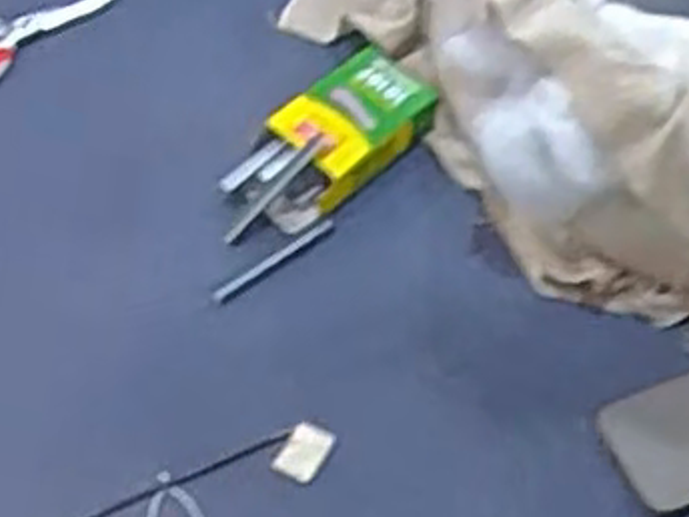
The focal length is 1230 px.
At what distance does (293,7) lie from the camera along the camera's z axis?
1.00 metres

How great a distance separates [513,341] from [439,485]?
0.383ft

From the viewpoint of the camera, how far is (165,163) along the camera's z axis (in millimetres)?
915

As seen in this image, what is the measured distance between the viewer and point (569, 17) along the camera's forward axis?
31.65 inches

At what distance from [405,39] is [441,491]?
36.4cm

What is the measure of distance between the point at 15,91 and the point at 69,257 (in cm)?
17.1

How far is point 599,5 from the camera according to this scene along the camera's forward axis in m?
0.81

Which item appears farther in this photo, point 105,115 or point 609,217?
point 105,115

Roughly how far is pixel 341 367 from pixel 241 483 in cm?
10.4

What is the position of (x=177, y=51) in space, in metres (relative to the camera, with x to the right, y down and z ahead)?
(-0.138, -0.171, 1.007)

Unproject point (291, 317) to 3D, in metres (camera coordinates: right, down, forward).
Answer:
(-0.036, 0.040, 0.858)

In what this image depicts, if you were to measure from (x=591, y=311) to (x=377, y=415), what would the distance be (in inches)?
6.58

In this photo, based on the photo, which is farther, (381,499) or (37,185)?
(37,185)

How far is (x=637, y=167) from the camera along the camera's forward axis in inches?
30.55

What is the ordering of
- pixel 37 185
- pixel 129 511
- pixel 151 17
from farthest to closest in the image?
1. pixel 151 17
2. pixel 37 185
3. pixel 129 511

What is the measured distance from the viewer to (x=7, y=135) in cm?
93.7

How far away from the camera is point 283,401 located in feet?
2.68

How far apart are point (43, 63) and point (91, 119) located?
0.08 meters

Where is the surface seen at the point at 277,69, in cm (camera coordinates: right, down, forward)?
(-5.4, -15.4, 99.0)

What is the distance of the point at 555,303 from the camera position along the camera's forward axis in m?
0.86

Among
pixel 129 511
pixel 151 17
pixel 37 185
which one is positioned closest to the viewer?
pixel 129 511

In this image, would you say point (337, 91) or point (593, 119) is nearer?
point (593, 119)

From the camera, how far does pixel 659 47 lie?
78.5 cm
